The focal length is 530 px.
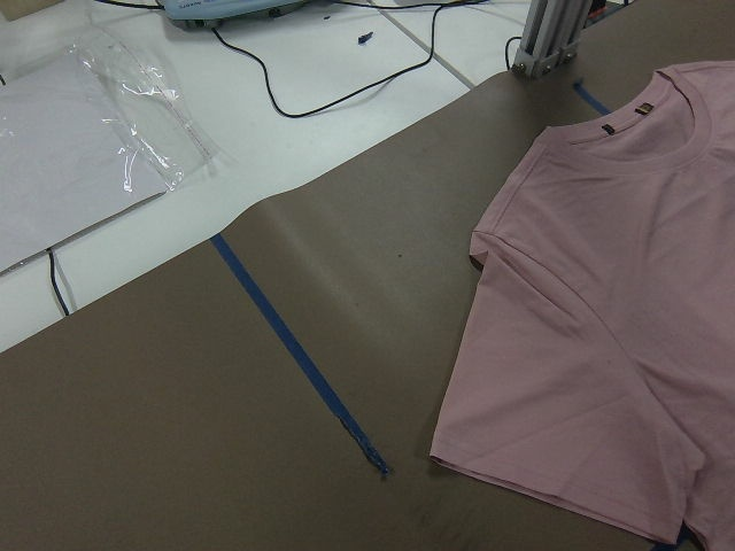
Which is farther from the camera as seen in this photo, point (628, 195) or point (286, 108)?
point (286, 108)

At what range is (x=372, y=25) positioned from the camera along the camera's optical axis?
0.794 m

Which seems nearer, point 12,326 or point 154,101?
point 12,326

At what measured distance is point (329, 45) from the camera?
2.538 ft

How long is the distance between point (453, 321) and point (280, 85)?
0.460 meters

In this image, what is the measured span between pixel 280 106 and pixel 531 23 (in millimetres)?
331

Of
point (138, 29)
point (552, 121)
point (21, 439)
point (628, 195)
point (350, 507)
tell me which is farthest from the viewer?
point (138, 29)

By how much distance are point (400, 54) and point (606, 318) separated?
502 millimetres

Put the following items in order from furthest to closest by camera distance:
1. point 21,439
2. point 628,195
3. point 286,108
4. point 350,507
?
point 286,108 → point 628,195 → point 21,439 → point 350,507

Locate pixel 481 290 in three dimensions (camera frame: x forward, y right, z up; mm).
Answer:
(452, 96, -11)

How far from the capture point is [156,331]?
1.442ft

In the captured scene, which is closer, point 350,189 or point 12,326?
point 350,189

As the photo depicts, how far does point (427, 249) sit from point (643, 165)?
23.3cm

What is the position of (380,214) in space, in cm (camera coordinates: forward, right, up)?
(49.3, 1.2, 6.0)

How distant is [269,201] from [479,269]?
202 millimetres

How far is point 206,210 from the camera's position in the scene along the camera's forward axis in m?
0.626

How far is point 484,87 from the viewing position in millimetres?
571

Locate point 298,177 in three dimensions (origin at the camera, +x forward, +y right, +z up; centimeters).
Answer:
(65.0, -8.5, 12.3)

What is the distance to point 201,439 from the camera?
0.397 metres

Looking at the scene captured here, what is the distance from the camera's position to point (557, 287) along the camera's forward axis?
45.2 centimetres

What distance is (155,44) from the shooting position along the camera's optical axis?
777 millimetres

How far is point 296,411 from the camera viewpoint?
405 millimetres

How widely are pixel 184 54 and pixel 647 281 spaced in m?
0.673
